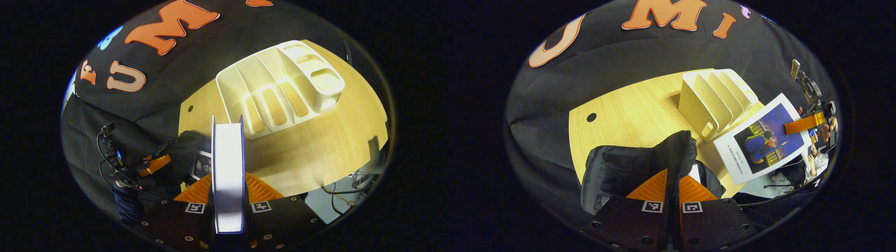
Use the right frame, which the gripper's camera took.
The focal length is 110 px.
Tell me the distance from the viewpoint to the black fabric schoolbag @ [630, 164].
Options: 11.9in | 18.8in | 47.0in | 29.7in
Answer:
11.9in
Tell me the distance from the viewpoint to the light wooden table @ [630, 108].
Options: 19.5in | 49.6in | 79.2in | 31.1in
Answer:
19.5in
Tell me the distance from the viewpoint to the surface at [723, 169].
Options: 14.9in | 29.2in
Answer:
14.9in
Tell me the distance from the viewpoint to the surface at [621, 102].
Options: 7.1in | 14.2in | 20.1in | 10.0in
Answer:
20.1in
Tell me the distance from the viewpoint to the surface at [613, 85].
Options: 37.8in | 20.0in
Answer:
20.0in
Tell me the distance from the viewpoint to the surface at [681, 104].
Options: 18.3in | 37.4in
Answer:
18.3in
